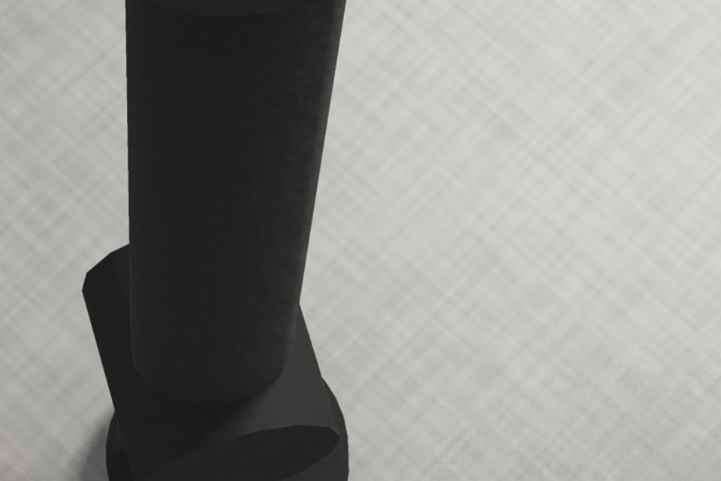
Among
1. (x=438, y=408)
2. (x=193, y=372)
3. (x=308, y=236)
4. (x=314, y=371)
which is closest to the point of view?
(x=308, y=236)

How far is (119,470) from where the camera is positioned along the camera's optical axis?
4.149 feet

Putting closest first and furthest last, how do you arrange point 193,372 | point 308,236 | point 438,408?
point 308,236 → point 193,372 → point 438,408

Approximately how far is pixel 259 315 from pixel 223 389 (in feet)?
0.261

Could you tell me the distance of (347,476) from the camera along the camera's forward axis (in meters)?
1.283

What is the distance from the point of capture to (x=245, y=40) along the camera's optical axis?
77.1cm

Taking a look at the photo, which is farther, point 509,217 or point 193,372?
point 509,217

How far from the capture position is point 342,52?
1.379 metres

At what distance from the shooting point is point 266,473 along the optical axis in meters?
1.148

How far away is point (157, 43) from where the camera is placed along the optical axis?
0.794 metres

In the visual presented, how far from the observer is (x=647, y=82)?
1.372 m

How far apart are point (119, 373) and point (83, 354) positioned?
0.681 ft

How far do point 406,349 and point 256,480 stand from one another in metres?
0.188

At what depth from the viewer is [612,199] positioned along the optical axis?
1349 mm

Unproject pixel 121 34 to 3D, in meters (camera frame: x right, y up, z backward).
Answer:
(-0.126, 0.109, -1.384)

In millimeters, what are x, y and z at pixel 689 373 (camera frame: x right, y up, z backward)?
(166, -67, -1316)

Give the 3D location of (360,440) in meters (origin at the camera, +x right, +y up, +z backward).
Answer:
(0.000, -0.099, -1.305)

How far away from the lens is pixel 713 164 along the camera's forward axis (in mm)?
1356

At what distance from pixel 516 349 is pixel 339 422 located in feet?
0.350

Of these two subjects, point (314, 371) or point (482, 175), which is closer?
point (314, 371)

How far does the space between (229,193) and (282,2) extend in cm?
16.7

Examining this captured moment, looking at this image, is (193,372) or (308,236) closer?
(308,236)

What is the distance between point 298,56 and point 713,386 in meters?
0.570
